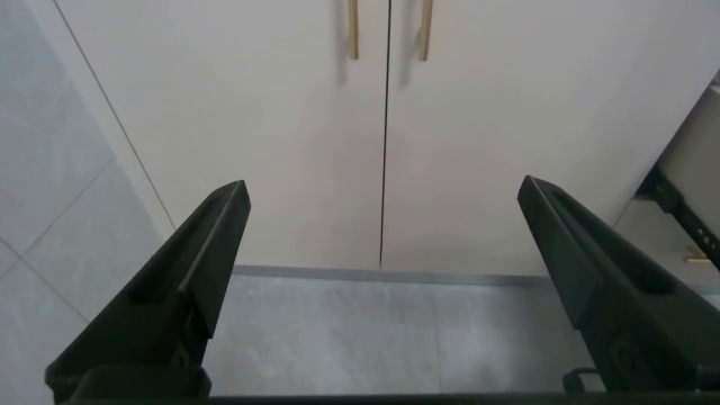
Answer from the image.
the cabinet doors at (507, 134) / pixel (545, 293) distance (mm)	467
pixel (545, 293) vs the cabinet doors at (507, 134) farther	pixel (545, 293)
range to pixel (218, 35) (mm)	438
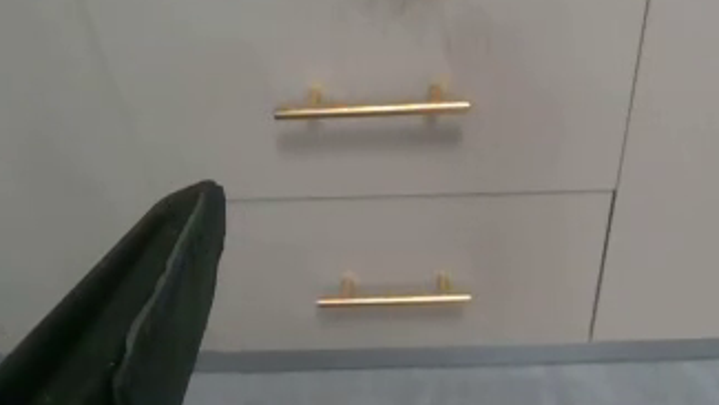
the drawers at (366, 47) / pixel (175, 47) distance (mm)	144
the drawers at (366, 47) vs pixel (368, 246) farther	pixel (368, 246)
range to pixel (662, 377) (mm)	763
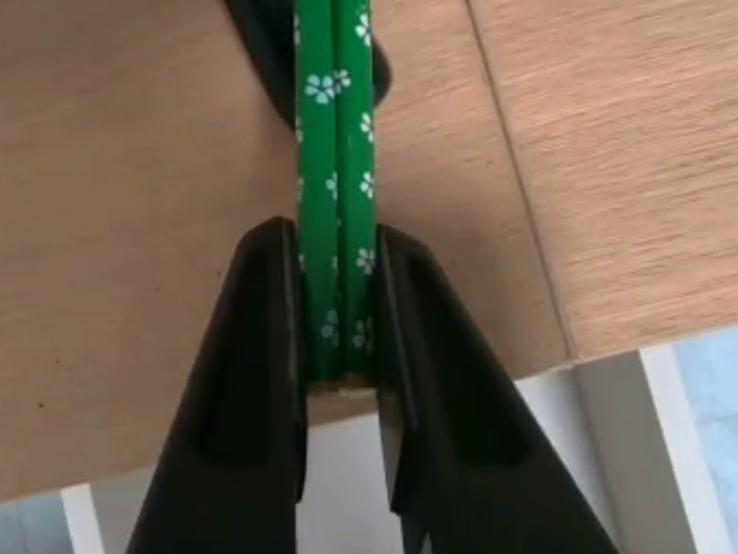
pixel (583, 231) / pixel (454, 108) distance (mm)	37
range to pixel (644, 82) (mm)	155
